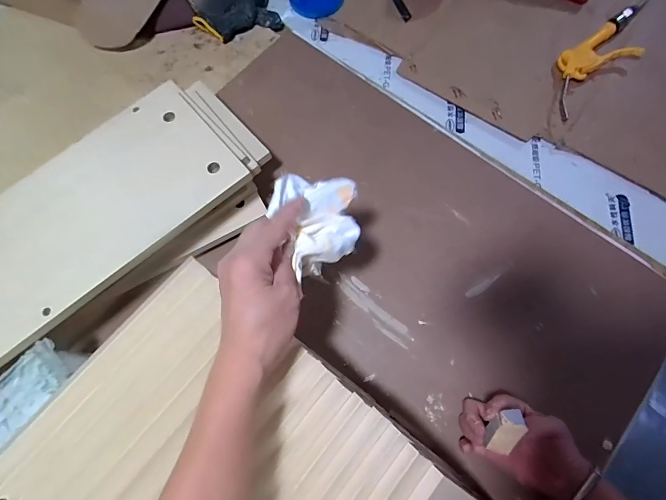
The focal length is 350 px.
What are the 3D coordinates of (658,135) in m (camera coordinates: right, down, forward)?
(0.558, -0.195, 0.566)

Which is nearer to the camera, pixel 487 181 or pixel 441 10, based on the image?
pixel 487 181

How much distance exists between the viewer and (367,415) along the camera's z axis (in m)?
0.31

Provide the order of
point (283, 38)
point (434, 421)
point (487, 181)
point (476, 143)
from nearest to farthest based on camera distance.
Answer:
point (434, 421) → point (487, 181) → point (476, 143) → point (283, 38)

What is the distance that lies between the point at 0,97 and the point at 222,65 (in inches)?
13.76

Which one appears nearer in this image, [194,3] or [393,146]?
[393,146]

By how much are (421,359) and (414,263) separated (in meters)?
0.13

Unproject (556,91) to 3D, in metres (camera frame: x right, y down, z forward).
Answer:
(0.378, -0.267, 0.573)

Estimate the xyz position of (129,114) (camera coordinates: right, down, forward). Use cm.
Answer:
(-26.0, -17.3, 46.7)

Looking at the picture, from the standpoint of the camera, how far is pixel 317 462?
1.012 feet

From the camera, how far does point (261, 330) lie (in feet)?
0.86

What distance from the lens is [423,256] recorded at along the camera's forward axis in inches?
19.06

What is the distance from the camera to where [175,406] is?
334 mm

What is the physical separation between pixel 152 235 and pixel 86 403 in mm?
179

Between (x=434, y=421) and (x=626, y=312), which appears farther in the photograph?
(x=626, y=312)

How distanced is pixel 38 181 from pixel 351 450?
46.5cm

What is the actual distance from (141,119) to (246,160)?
0.14 m

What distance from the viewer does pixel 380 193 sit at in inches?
19.94

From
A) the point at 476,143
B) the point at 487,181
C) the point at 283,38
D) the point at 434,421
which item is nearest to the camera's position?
the point at 434,421

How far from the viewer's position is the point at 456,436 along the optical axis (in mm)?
406

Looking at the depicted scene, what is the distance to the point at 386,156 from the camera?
51.5 cm

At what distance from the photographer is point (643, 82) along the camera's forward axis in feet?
2.57
